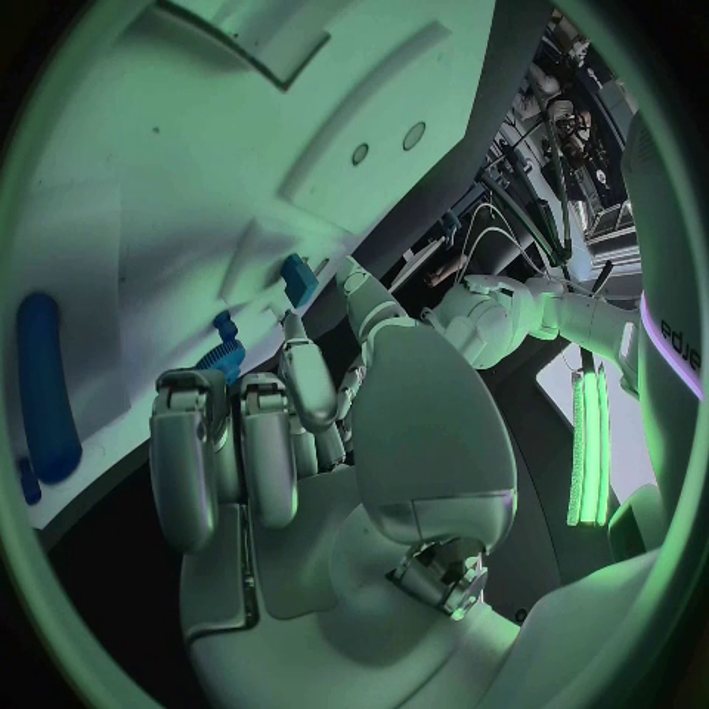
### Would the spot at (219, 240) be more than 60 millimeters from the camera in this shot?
Yes

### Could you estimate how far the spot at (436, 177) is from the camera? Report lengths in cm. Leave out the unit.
22.9

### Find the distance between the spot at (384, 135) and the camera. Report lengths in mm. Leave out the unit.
90

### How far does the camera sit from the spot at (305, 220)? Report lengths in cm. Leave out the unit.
12.1

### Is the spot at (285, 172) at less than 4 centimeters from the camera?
No

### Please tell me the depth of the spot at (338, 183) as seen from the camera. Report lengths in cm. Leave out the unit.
10.6

